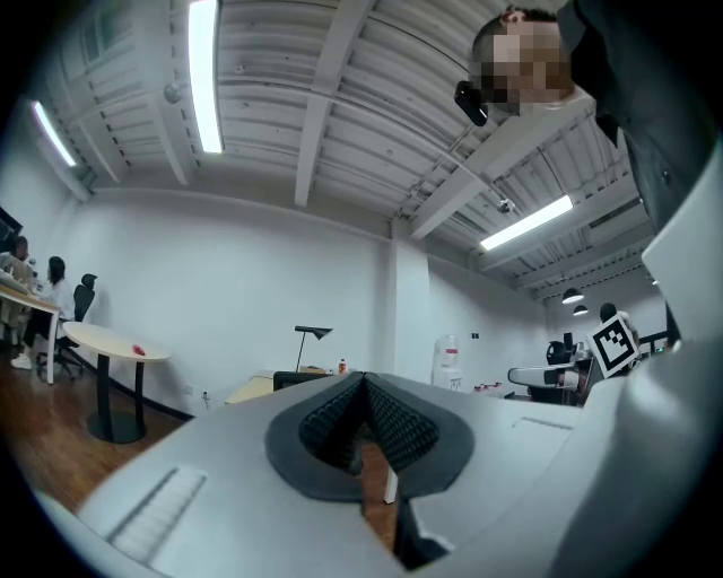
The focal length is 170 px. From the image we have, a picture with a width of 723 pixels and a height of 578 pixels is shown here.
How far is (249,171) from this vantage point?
1.742 m

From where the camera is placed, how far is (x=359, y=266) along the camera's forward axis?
7.256 ft

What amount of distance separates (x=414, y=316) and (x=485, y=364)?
2.137m

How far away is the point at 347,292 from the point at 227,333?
1418mm

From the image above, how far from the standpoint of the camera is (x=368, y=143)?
147.9cm

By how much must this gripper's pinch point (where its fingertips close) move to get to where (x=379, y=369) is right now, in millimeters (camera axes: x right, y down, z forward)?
(216, 958, 1834)

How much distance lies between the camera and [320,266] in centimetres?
201.3

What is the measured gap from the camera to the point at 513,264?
324.4cm

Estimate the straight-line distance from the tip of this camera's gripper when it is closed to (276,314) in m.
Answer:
1.850

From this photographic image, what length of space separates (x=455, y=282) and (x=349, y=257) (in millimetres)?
1987

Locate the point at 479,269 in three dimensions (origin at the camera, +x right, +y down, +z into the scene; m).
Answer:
(2.539, -0.393, 3.170)

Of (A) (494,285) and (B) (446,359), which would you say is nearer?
(B) (446,359)

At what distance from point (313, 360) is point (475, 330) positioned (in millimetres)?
2806

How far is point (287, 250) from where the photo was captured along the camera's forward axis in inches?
75.21

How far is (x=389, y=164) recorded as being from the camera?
1.681 m

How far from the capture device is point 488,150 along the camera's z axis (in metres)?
1.146

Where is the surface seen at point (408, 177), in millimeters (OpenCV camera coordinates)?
(586, -1355, 1826)

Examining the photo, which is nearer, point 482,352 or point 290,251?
point 290,251

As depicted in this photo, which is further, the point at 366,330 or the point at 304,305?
the point at 366,330

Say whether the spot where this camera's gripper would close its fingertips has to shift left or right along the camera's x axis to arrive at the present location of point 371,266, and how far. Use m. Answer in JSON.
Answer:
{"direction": "right", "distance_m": 0.133}

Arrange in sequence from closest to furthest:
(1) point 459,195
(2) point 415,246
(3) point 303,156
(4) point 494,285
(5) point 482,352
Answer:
(3) point 303,156, (1) point 459,195, (2) point 415,246, (5) point 482,352, (4) point 494,285

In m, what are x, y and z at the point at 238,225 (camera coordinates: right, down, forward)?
(-1.500, -0.771, 1.750)

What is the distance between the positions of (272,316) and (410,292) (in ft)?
5.430

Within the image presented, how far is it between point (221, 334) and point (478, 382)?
3934 mm

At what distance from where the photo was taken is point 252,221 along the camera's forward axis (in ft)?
5.986

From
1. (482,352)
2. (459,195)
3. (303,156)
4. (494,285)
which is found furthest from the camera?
(494,285)

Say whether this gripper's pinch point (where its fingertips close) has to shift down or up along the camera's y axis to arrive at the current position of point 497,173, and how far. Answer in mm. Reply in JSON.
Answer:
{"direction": "up", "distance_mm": 1176}
